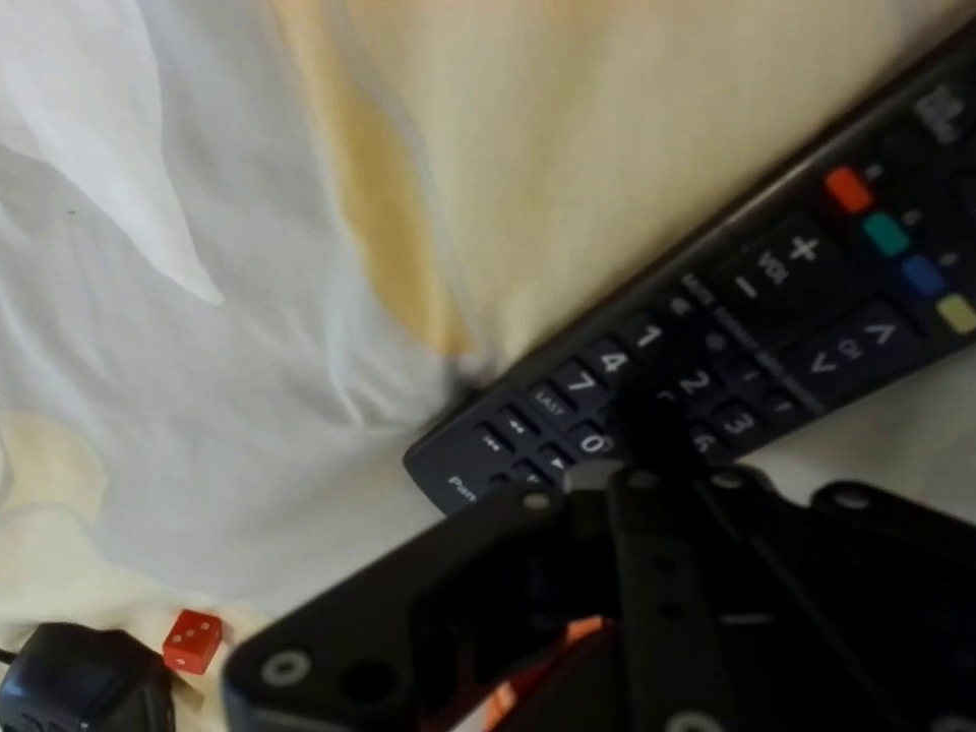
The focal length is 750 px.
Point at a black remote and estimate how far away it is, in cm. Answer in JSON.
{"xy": [953, 211], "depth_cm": 12.2}
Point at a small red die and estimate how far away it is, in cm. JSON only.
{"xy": [193, 638], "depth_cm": 27.5}
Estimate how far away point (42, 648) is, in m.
0.31
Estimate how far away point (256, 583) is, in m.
0.26
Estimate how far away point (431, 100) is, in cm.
15.9
